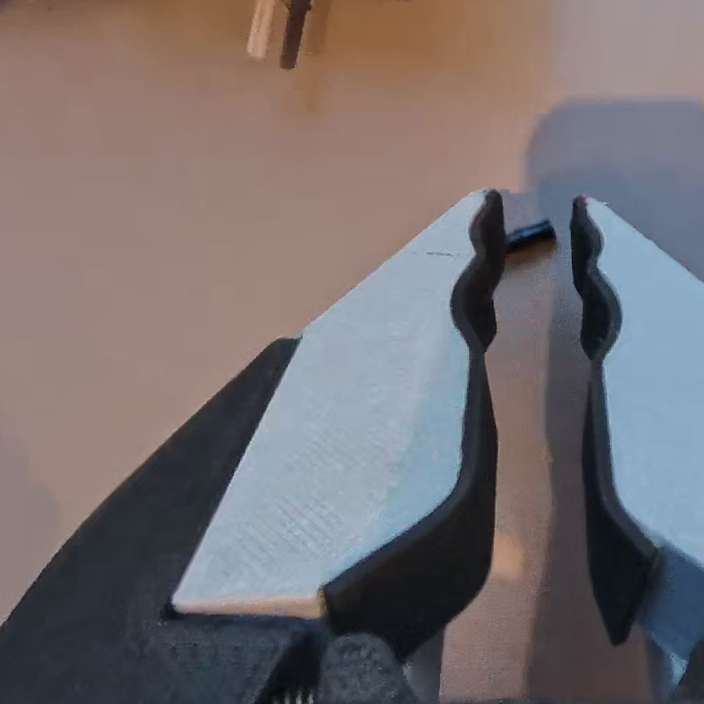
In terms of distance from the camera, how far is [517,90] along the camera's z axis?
16.4 centimetres

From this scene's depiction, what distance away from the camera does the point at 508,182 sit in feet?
0.547

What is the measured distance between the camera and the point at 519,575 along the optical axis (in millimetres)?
172

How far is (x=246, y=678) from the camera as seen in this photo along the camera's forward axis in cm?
6.6

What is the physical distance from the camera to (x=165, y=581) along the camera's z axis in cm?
7.5
